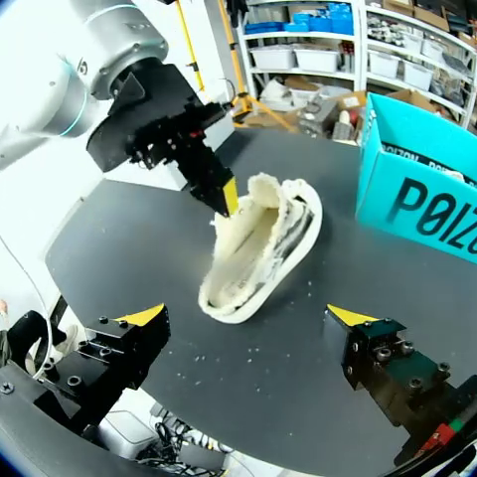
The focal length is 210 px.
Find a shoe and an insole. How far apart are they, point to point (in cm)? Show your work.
Shoe: pixel (273, 208), depth ≈ 30.4 cm
Insole: pixel (232, 277), depth ≈ 29.2 cm
Offset in the image plane ≈ 11.6 cm
Depth offset = 30.4 - 29.2 = 1.2 cm
Straight-line distance = sqrt(offset in the image plane^2 + depth offset^2) = sqrt(11.6^2 + 1.2^2) = 11.7 cm
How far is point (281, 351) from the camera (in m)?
0.248
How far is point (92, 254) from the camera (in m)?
0.408
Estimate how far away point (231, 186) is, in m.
0.211
